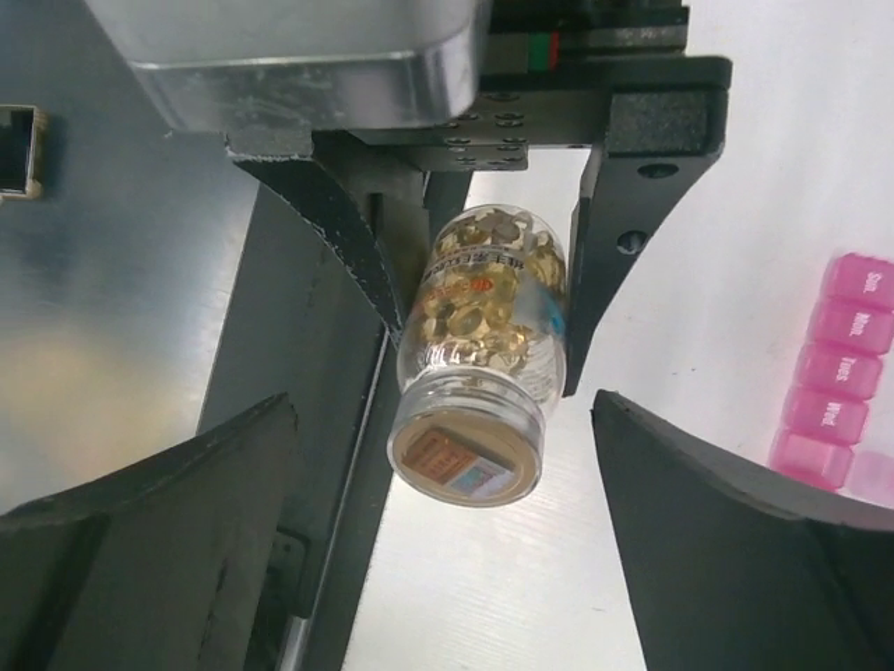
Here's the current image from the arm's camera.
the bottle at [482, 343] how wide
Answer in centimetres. ~4.9 cm
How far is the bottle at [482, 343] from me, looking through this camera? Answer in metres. ~0.149 m
